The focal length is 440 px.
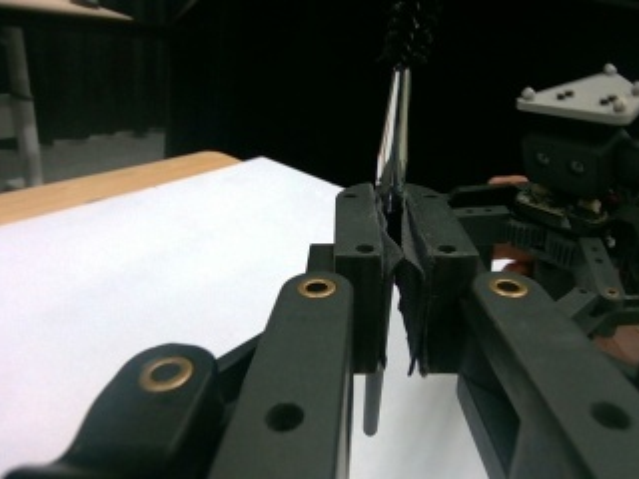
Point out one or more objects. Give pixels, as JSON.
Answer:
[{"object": "stick", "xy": [392, 150]}]

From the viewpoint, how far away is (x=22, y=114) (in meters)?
1.552

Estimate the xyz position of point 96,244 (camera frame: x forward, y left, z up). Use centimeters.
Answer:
(39.1, 19.2, -0.4)

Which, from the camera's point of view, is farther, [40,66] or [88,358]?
[40,66]

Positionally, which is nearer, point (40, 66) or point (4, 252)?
point (4, 252)

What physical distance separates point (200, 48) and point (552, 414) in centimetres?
144.6

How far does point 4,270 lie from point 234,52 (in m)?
1.102

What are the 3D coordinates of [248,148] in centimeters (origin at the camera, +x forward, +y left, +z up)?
(136.8, 21.6, 28.2)

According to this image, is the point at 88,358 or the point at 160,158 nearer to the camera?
the point at 88,358

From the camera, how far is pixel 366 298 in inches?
3.31

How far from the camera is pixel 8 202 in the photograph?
0.459 m

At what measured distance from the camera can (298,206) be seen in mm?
531

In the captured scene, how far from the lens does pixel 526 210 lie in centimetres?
22.8

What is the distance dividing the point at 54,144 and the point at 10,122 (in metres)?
0.597

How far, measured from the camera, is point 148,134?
8.398 feet

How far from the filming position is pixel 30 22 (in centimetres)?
104.2

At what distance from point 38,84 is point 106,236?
2015mm

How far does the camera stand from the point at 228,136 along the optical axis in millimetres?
1396
